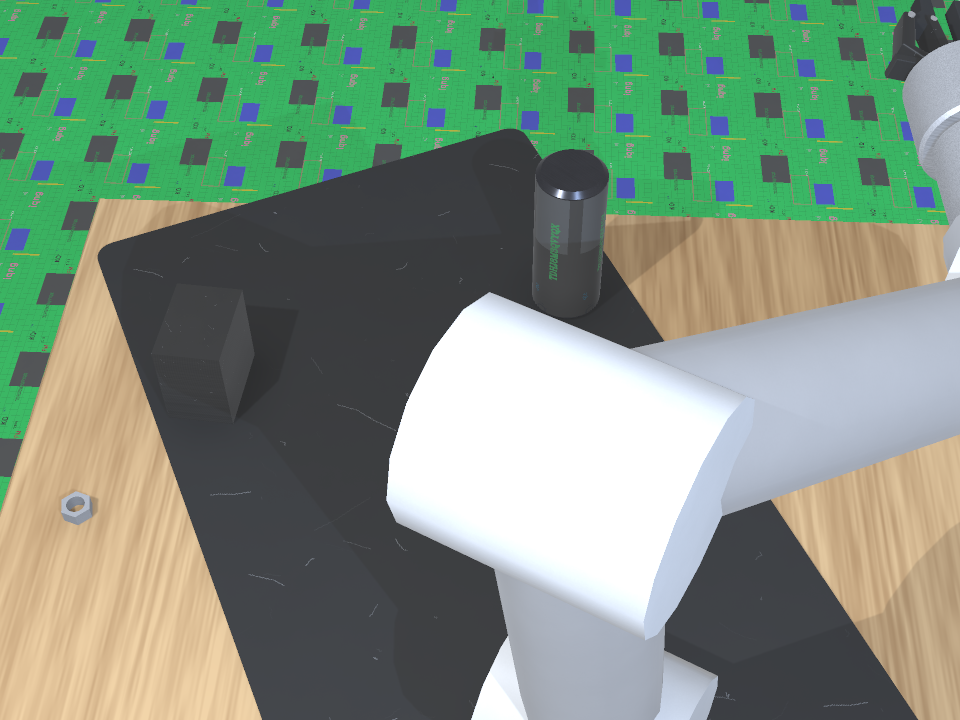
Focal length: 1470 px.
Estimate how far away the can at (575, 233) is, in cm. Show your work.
Real size ≈ 5.1 cm
Edges: (534, 232), (604, 234)
Apparent size = √((604 - 534)² + (234 - 232)²) = 70 px
Depth = focal length · real size / apparent size = 1470 · 5.1 / 70 = 107.1 cm
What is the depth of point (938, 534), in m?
1.018
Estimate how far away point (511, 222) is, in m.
1.215
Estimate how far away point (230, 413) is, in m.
1.072
